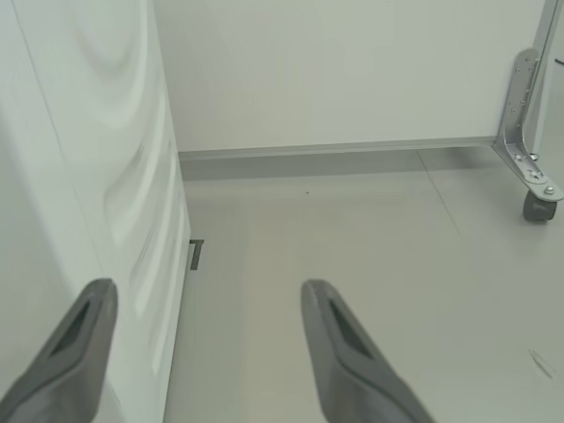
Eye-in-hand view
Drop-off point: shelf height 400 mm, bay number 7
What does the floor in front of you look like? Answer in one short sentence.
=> It is a smooth, plain grey floor.
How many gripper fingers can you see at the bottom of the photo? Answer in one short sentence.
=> There are two gripper fingers.
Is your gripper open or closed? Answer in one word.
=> Open
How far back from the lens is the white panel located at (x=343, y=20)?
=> 33.5 inches
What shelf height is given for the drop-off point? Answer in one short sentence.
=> The shelf height is 400 mm.
